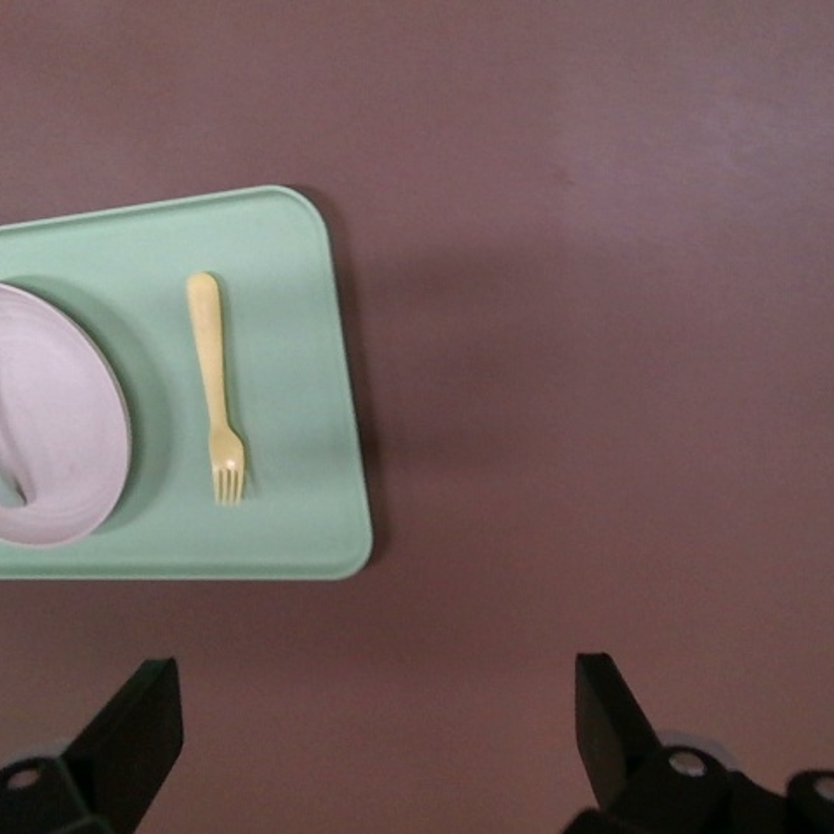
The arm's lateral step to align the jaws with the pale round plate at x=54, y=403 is 25.5 cm left.
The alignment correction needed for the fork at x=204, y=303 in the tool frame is 12.9 cm left and 10.3 cm up.
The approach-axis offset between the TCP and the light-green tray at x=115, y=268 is 30.3 cm.
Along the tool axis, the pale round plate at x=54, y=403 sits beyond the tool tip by 33.2 cm.
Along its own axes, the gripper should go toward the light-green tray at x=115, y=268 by 19.2 cm left and 12.7 cm up.
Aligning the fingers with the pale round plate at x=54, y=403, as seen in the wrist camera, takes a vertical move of 3.3 cm up.
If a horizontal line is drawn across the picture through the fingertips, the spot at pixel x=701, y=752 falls below it.
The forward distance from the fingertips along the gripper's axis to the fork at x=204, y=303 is 28.9 cm.
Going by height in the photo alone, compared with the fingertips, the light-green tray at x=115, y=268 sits higher.
